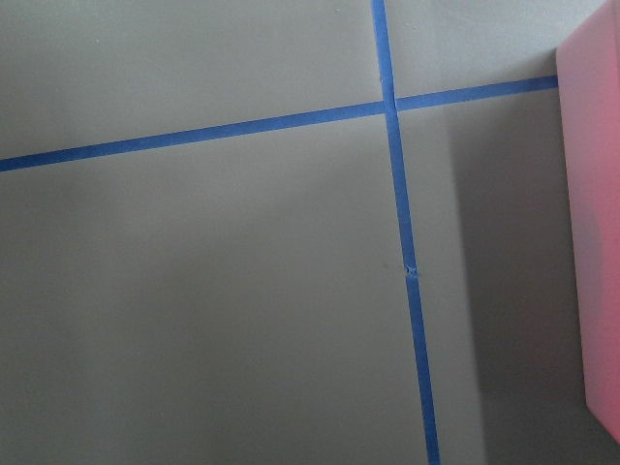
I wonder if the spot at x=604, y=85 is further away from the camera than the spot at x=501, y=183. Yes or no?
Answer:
no
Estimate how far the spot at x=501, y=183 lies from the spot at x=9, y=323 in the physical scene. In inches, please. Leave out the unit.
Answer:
17.1
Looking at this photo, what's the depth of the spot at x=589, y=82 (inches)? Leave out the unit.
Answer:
11.8
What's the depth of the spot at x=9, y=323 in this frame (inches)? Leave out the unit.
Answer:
15.5
